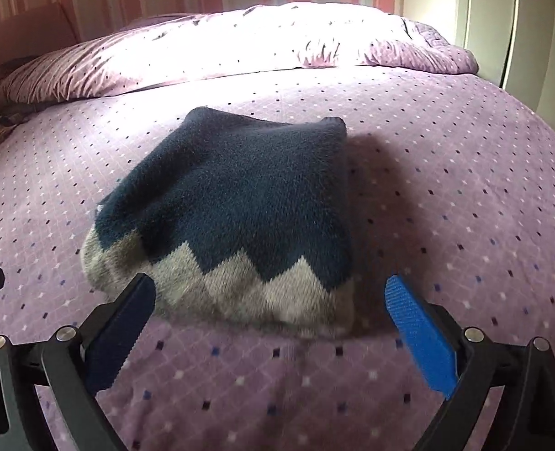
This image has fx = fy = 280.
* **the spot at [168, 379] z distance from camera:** 199 millimeters.
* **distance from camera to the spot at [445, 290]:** 236 millimeters.
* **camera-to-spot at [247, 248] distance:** 209 millimeters.
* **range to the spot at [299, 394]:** 189 millimeters.
